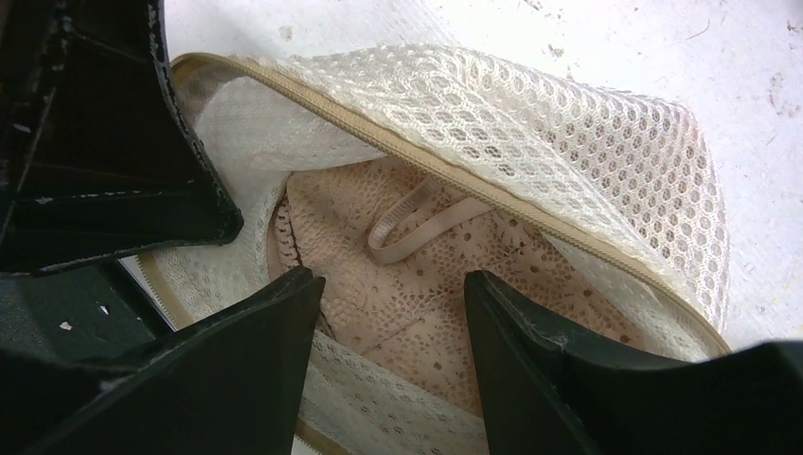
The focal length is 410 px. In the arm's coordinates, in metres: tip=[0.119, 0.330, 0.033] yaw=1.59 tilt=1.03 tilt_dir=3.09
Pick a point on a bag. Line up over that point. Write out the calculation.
Bag: pixel (422, 163)
Spot straight below the gripper: (389, 277)
Error right in the picture ≈ 0.000 m
Error up in the picture ≈ 0.023 m
Picture right, in the arm's axes = (cos(yaw), sin(yaw)) = (cos(1.59), sin(1.59)) = (-0.019, 1.000)
Picture up, in the arm's axes = (-sin(yaw), cos(yaw)) = (-1.000, -0.019)
Move = error right × picture right + error up × picture up = 0.000 × (-0.019, 1.000) + 0.023 × (-1.000, -0.019) = (-0.023, 0.000) m
Goal = tip + move = (0.119, 0.330) + (-0.023, 0.000) = (0.096, 0.330) m
Distance to move = √((-0.023)² + 0.000²) = 0.023 m
Lined up already (within 0.02 m)? 0.023 ≥ 0.02, so no
